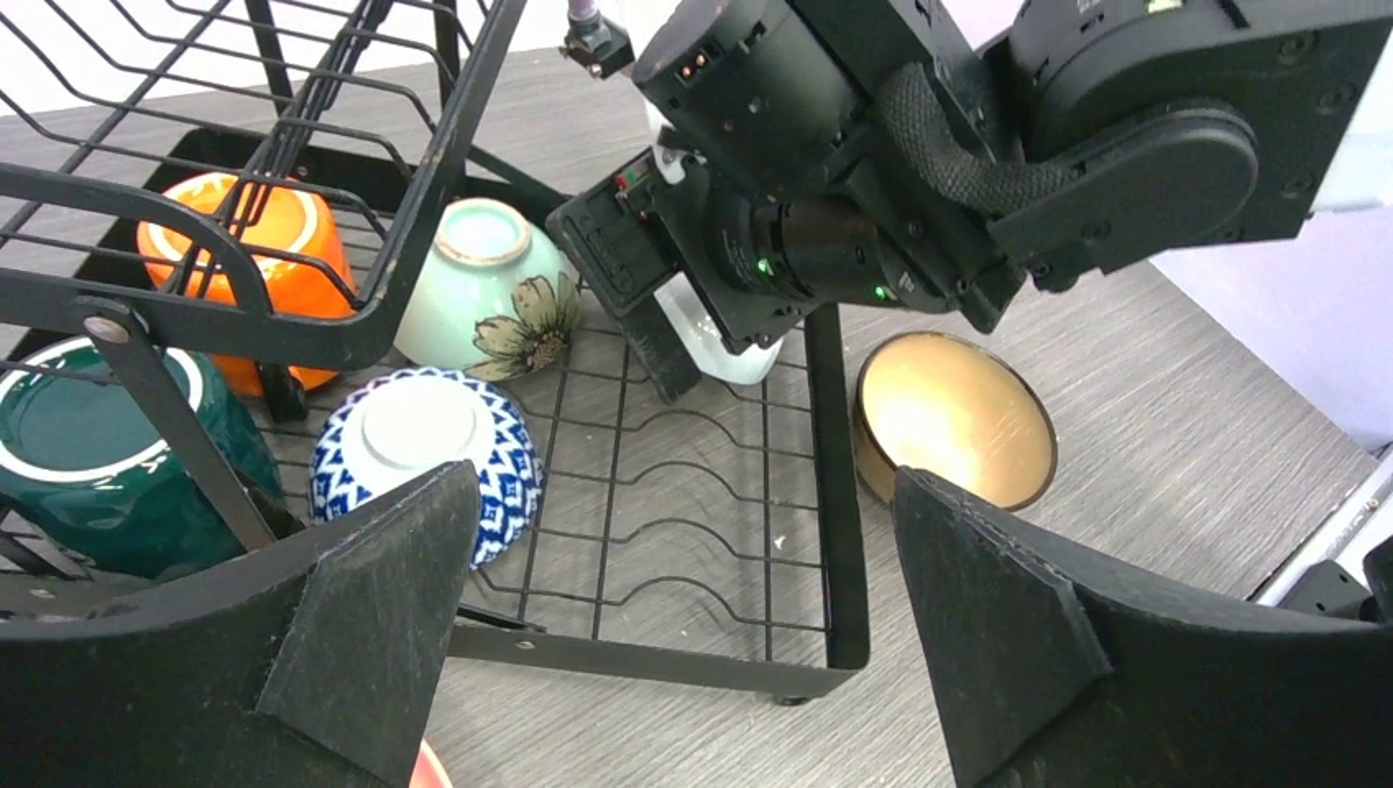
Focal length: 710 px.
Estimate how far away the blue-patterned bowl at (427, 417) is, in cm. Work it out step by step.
True span ≈ 10.6 cm
Opposite edges: (323, 427), (541, 491)
Apparent span = √((541 - 323)² + (491 - 427)²) = 227 px
Depth = focal length · true span / apparent span = 710 · 10.6 / 227 = 33.2 cm
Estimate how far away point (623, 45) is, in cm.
26.4
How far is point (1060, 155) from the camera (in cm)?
17.4
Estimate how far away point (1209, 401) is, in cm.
58.5
